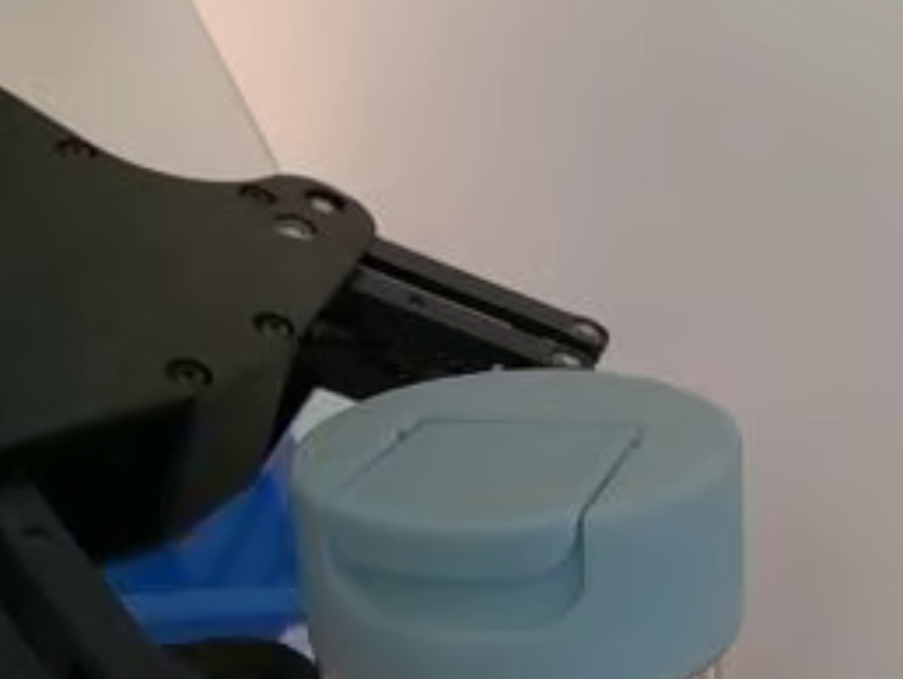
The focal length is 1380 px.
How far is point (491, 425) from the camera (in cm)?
14.3
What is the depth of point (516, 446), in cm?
14.0
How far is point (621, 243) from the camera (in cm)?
50.2
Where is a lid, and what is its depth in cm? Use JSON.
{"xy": [523, 537], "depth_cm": 13.3}
